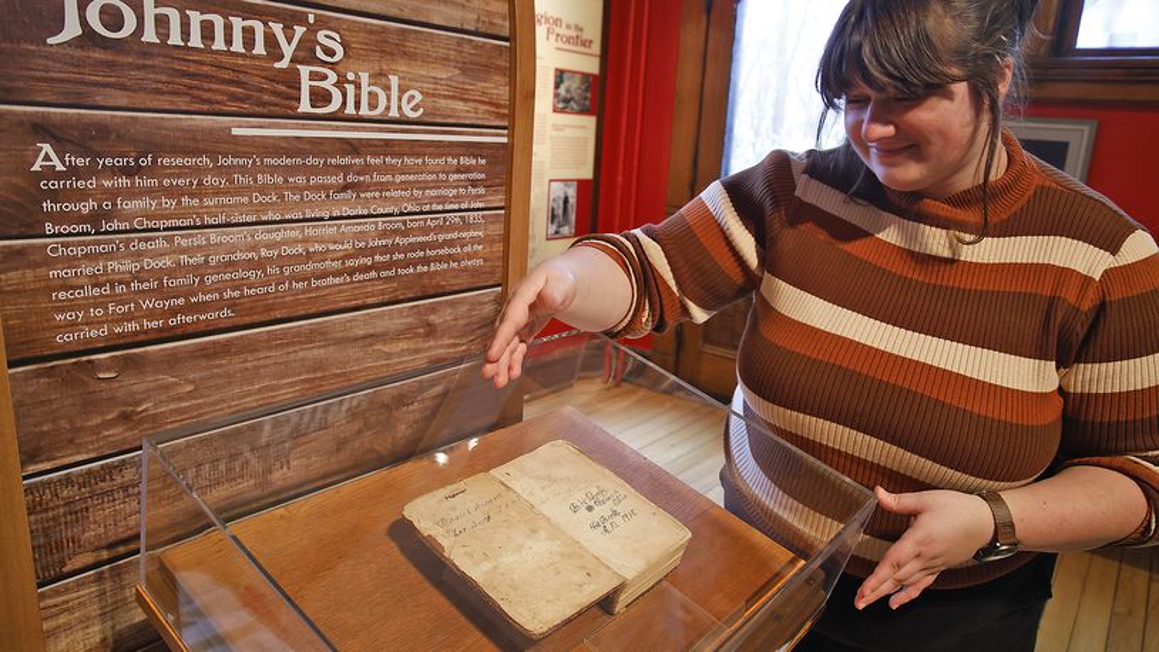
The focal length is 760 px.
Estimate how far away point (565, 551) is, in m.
0.832
